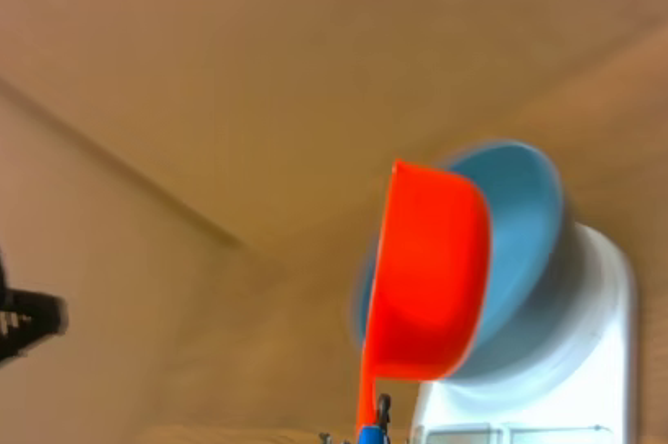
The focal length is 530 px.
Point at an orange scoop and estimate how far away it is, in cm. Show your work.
Position in the image: (433, 247)
Edges: (373, 294), (479, 310)
Span in the image = sqrt((479 - 373)^2 + (310 - 294)^2) = 107 px
Physical span: about 2.6 cm
Depth = focal length * physical span / span in the image = 530 * 2.6 / 107 = 12.9 cm
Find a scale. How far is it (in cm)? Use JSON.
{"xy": [525, 423], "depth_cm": 32.4}
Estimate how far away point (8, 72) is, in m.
0.77
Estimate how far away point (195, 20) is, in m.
0.60
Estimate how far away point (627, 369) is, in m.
0.30
